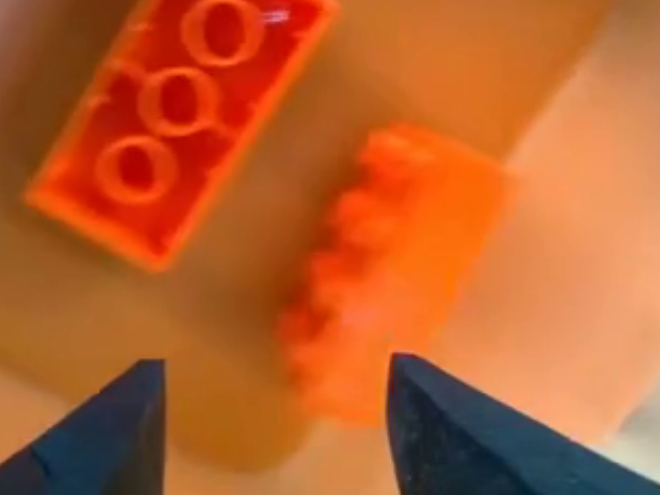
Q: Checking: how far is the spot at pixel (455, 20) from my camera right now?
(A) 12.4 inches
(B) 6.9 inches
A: B
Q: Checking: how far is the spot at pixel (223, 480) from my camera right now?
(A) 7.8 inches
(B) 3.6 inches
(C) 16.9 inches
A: A
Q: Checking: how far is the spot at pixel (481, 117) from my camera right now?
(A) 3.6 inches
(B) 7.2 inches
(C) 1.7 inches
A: B
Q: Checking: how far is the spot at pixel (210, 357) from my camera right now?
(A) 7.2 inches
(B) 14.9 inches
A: A
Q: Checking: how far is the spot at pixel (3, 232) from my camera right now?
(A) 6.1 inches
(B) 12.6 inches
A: A
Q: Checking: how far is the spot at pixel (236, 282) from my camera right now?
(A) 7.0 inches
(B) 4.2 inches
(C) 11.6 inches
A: A
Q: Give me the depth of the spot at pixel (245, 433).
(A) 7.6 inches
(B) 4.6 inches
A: A
